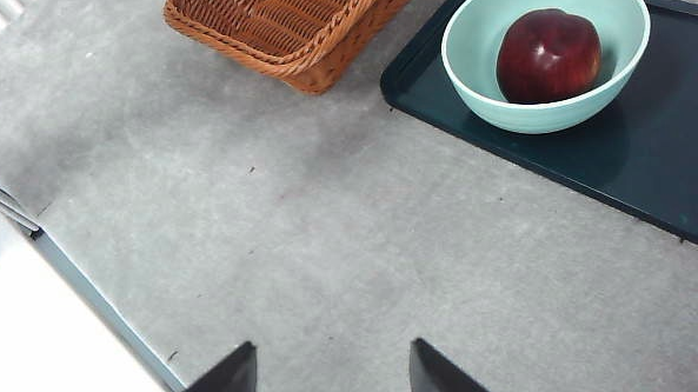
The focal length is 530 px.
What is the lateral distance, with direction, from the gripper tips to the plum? 13.2 cm to the right
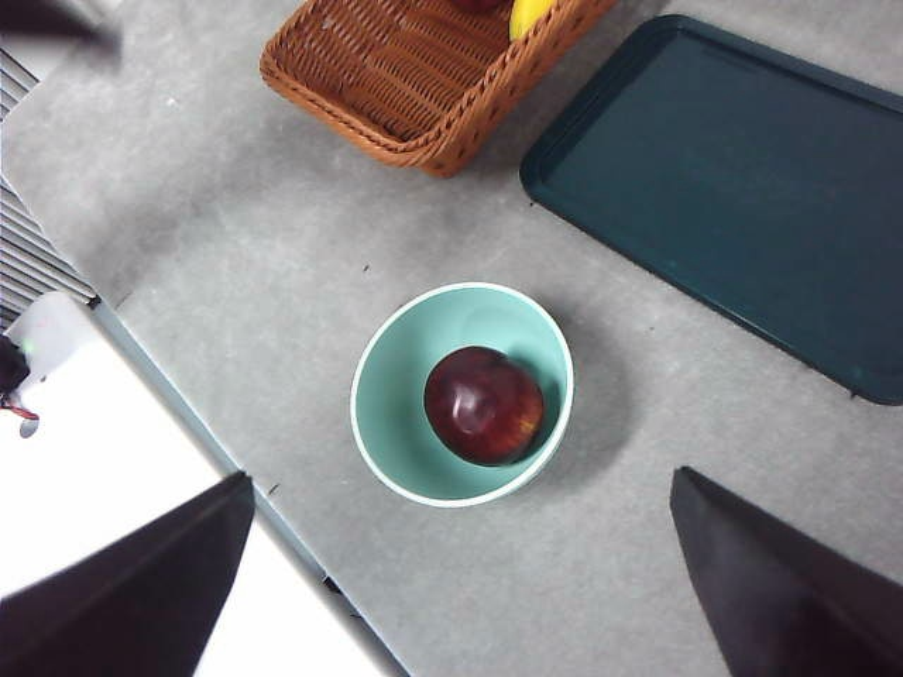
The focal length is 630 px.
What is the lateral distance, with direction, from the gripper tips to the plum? 1.1 cm to the right
